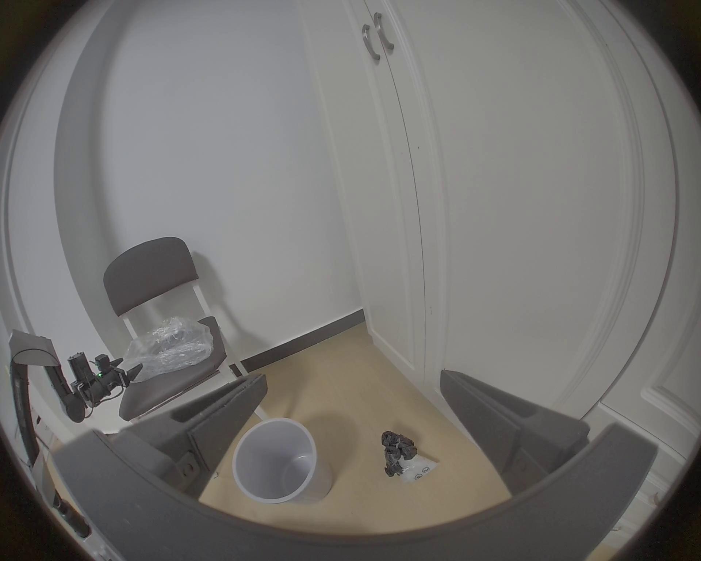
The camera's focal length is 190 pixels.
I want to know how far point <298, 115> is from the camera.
about 66.2 cm
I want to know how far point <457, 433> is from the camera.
about 46.8 cm
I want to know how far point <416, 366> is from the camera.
about 59.1 cm
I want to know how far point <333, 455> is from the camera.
about 49.5 cm
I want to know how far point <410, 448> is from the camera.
about 36.6 cm
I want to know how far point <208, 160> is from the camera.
about 57.8 cm
